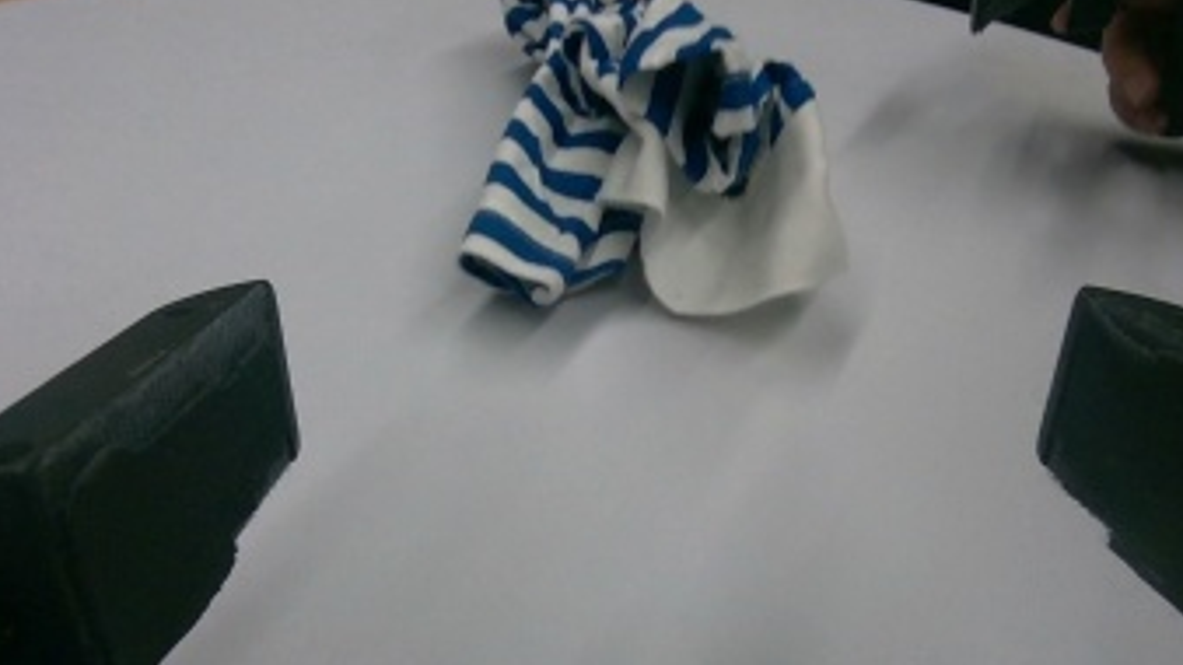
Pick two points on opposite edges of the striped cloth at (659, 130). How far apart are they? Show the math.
Actual span ≈ 9.2 cm
Endpoints: (512, 112), (821, 151)
Apparent span = √((821 - 512)² + (151 - 112)²) = 311 px
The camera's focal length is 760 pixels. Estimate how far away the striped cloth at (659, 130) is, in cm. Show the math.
Distance from the camera = focal length × actual span / apparent span = 760 × 9.2 / 311 = 22.5 cm
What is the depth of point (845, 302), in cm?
24.6
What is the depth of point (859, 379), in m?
0.217
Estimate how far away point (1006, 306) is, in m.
0.257
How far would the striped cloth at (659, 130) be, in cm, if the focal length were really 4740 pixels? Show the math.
Distance from the camera = focal length × actual span / apparent span = 4740 × 9.2 / 311 = 140.2 cm
